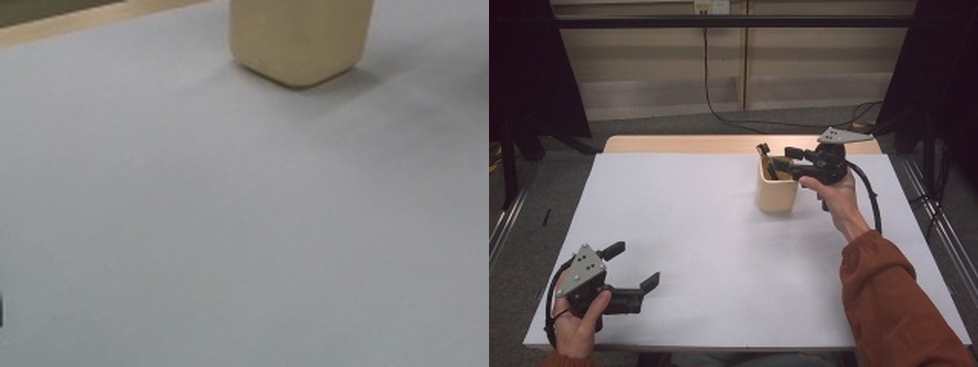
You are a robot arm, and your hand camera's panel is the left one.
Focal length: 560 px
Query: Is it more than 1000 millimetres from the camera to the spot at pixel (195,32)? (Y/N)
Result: N
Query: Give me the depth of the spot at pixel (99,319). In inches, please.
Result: Its depth is about 8.7 inches.
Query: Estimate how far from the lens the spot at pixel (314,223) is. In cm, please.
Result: The camera is 28.1 centimetres from the spot at pixel (314,223).
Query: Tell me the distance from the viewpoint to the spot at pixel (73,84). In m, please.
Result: Depth: 0.389 metres.
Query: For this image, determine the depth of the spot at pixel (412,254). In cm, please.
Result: The spot at pixel (412,254) sits about 26.7 centimetres away.
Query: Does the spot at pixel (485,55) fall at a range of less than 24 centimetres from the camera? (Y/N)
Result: N
